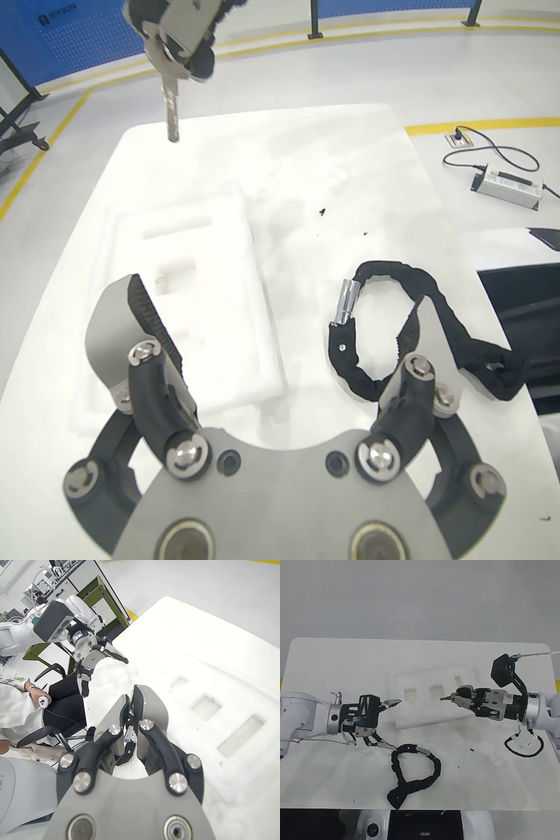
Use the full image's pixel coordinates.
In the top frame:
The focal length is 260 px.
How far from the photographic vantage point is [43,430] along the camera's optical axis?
0.872ft

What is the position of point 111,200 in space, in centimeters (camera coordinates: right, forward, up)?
(-30.0, 44.7, 14.0)

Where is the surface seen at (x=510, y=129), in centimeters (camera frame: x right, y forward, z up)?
(131.9, 133.9, 86.4)

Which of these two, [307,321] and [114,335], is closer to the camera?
[114,335]

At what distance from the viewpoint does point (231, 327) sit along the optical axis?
280 millimetres

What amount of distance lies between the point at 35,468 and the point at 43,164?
2.386 metres

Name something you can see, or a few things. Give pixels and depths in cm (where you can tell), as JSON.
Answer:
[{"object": "key", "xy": [172, 105], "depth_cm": 15.2}, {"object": "chain lock", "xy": [436, 308]}]

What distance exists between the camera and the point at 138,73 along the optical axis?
2.434 m

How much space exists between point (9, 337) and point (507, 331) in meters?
1.811

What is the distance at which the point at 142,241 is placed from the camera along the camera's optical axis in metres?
0.361

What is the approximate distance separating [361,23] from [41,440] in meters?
3.372

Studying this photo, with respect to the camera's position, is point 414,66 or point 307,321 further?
point 414,66

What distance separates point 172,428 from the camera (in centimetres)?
6.7

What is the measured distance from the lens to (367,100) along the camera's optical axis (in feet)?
5.357

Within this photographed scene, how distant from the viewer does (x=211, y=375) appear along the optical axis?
0.833ft

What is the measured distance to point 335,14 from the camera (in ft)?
6.911

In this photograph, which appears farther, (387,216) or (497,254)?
(497,254)

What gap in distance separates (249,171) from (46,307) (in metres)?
0.377
